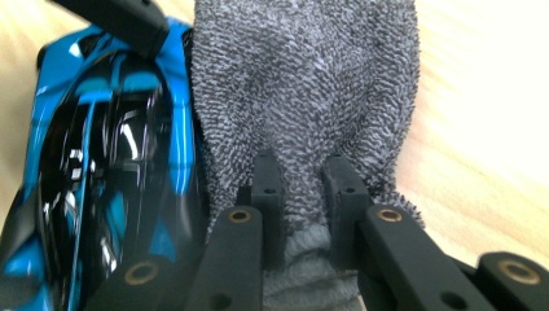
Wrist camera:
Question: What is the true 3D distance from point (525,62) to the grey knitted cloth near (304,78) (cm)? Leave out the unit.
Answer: 12.9

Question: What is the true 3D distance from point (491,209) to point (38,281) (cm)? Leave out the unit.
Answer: 16.4

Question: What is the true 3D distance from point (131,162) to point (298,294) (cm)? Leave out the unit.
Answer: 6.7

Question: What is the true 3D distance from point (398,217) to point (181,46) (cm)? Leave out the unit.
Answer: 10.5

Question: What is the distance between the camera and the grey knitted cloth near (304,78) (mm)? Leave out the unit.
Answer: 86

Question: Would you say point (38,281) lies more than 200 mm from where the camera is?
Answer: No.

